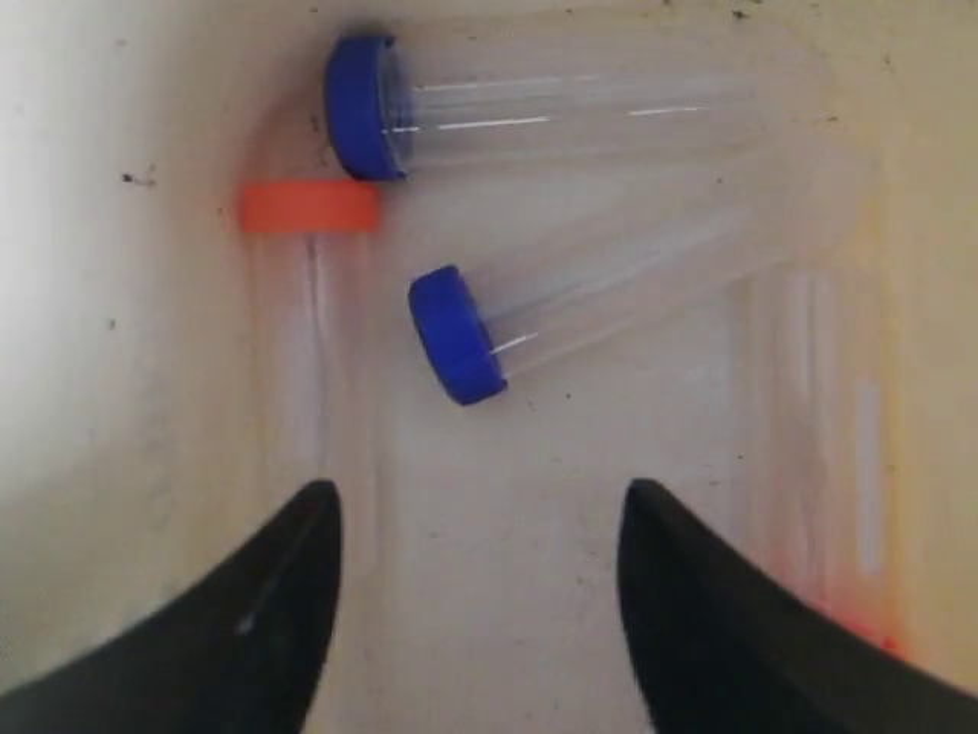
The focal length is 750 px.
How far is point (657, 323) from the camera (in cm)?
20.0
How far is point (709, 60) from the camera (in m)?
0.193
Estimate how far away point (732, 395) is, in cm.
19.8
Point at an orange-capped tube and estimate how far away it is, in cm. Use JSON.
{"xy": [306, 205], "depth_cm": 19.1}
